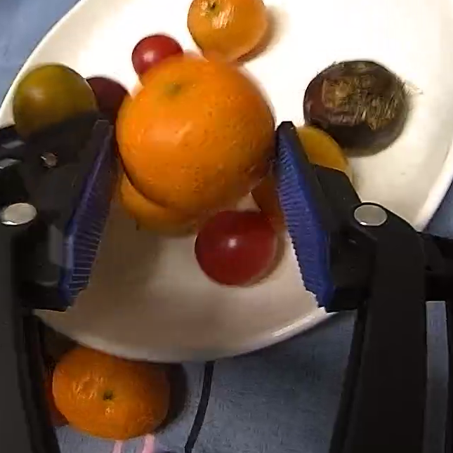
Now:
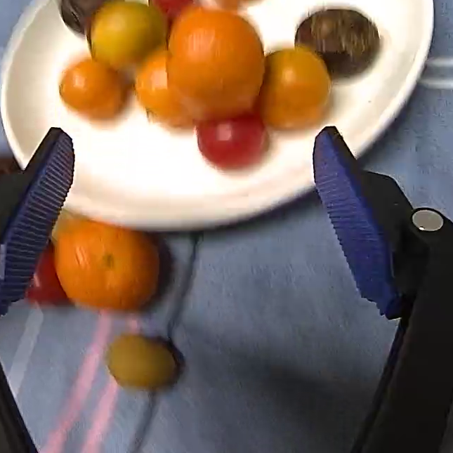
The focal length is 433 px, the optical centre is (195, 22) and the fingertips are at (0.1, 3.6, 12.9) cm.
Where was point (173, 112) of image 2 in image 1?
[163, 214]
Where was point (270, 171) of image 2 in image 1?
[286, 286]
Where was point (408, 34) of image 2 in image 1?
[446, 78]
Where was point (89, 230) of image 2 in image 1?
[86, 359]
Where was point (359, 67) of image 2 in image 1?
[385, 135]
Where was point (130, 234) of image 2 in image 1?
[132, 364]
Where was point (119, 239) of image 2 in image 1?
[118, 369]
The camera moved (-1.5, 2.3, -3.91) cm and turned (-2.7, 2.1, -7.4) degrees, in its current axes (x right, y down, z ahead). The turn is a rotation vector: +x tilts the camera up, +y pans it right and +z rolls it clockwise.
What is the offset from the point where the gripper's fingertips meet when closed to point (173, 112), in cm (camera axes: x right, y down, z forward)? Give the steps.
Same point in image 1: (163, 214)
Lens distortion: too large to triangulate
Depth by eye ≈ 19.8 cm
Right of the camera = (x - centre x) * depth / focal length = (173 - 195) * 19.8 / 433 = -1.0 cm
Down from the camera = (y - centre y) * depth / focal length = (112 - 22) * 19.8 / 433 = 4.1 cm
From the fingertips = (right, down, depth) - fingertips = (-1.0, 4.1, 19.8) - (0.1, 3.6, 12.9) = (-1.1, 0.5, 6.9) cm
Between the fingers? no
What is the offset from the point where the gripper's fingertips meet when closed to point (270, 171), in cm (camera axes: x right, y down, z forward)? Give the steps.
Same point in image 1: (286, 286)
Lens distortion: too large to triangulate
Depth by eye ≈ 18.1 cm
Right of the camera ≈ 3.3 cm
Down from the camera ≈ 6.5 cm
From the fingertips = (right, down, depth) - fingertips = (3.3, 6.5, 18.1) - (0.1, 3.6, 12.9) = (3.2, 2.9, 5.2) cm
Between the fingers? no
